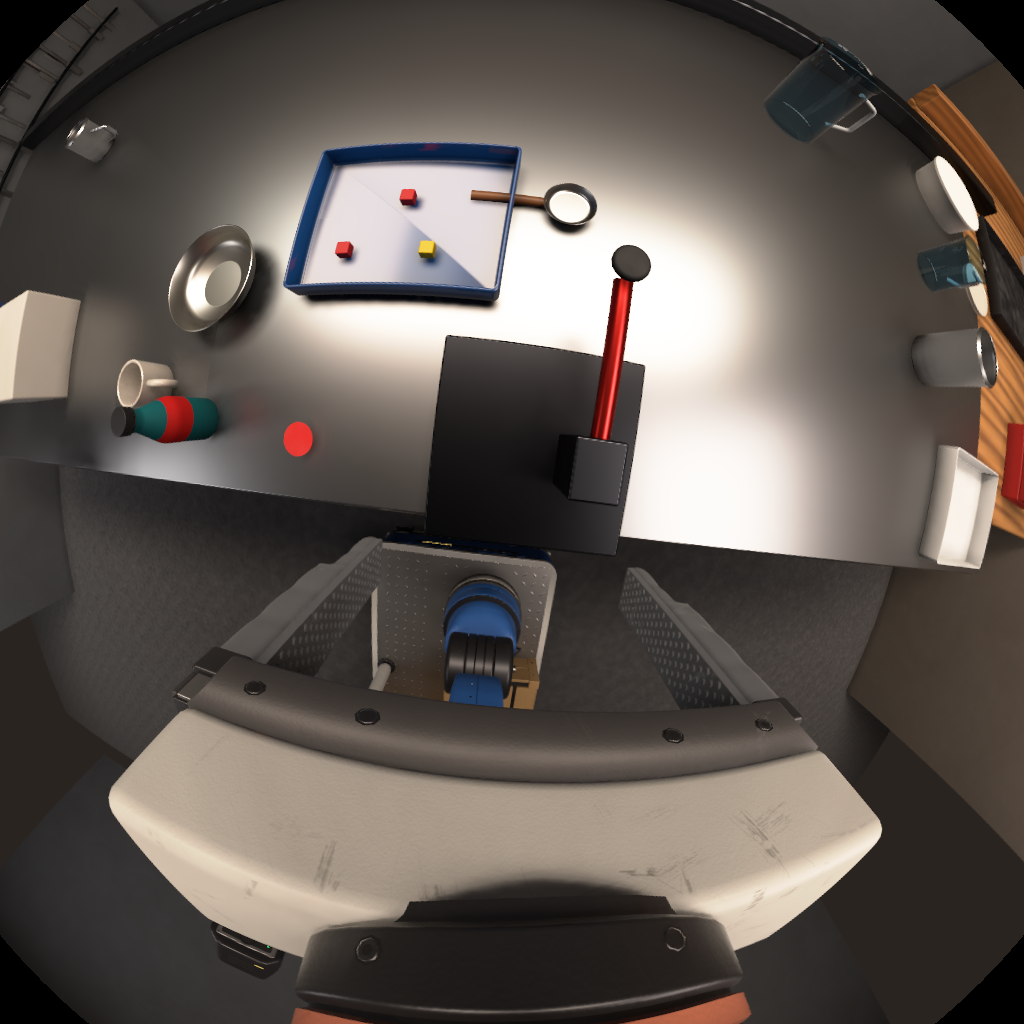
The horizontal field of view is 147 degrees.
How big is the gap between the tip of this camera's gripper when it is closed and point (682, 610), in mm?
92

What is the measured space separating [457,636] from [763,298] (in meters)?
0.821

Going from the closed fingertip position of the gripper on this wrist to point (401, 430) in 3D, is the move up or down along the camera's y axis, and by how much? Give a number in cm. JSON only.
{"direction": "up", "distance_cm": 13.1}

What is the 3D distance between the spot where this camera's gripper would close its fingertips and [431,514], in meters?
0.281

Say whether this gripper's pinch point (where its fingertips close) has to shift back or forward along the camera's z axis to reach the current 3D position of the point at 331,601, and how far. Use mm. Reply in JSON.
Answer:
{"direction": "back", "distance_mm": 73}

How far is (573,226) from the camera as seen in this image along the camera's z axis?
41.4 centimetres

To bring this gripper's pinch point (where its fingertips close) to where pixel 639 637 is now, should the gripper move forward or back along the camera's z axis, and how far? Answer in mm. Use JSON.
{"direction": "back", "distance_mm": 31}

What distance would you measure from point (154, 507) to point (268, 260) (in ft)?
5.297

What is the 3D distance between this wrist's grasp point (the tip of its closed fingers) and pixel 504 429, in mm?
277

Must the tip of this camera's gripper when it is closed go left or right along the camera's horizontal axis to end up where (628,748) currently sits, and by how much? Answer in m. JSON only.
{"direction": "right", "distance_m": 0.026}

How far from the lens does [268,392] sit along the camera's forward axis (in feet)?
1.460

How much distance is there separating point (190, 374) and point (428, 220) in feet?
1.326

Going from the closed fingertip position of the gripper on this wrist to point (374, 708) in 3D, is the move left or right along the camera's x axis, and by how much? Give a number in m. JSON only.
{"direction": "left", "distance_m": 0.021}

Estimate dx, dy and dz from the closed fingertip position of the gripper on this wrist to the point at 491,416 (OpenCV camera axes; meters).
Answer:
(-0.019, -0.142, 0.243)

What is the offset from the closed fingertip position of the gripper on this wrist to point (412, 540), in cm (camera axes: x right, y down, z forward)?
(-28.8, 5.1, 94.4)

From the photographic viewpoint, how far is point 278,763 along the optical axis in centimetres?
4.6

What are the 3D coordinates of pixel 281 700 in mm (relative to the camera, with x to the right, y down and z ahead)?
(-43, 35, 61)

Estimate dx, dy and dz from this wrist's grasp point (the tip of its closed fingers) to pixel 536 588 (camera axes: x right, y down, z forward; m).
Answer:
(0.075, 0.187, 0.932)

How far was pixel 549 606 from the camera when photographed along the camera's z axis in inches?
45.34

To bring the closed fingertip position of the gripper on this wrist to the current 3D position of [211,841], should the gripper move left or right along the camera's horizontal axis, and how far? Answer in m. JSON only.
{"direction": "left", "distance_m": 0.034}
